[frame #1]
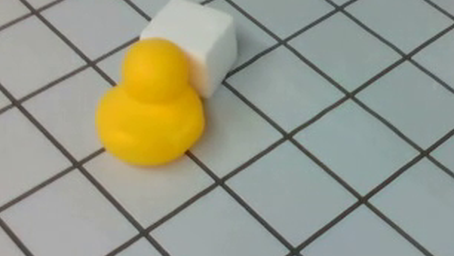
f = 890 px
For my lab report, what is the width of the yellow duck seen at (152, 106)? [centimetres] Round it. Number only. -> 4
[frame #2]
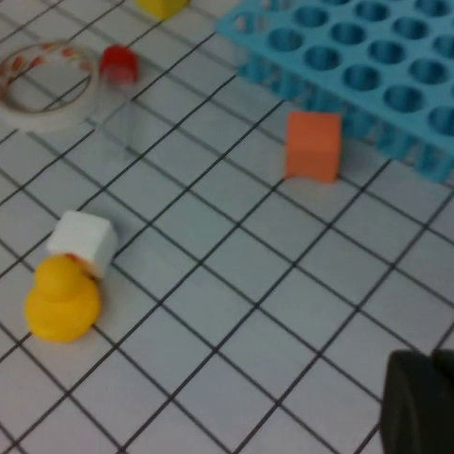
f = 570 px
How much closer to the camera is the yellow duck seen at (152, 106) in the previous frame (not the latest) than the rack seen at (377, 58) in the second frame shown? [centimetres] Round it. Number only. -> 6
